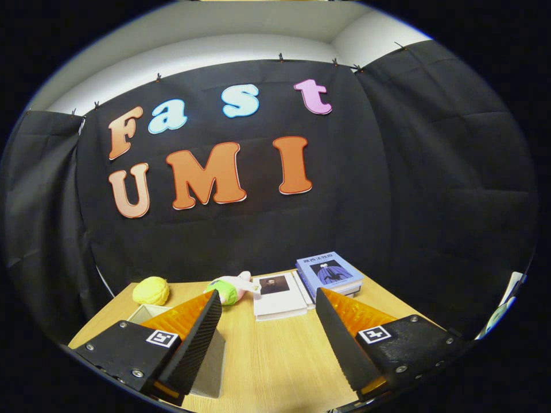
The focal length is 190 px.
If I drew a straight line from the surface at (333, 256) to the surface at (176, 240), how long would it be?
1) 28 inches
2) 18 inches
1)
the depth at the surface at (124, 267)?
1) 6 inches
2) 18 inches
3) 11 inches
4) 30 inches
4)
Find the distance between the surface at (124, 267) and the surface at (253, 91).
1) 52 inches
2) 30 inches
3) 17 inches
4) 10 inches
1)
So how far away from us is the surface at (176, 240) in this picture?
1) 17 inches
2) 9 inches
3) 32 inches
3)
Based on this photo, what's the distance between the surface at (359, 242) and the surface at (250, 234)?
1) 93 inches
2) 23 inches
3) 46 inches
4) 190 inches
2)
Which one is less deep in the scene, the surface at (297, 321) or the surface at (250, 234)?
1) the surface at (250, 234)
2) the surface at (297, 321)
2)
